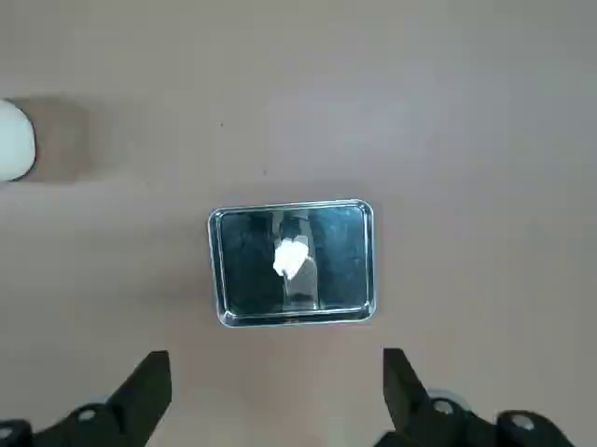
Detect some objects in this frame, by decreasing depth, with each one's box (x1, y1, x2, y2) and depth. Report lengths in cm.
1. silver metal tray: [208, 199, 376, 327]; 60.0 cm
2. white rounded object: [0, 101, 35, 181]; 53.2 cm

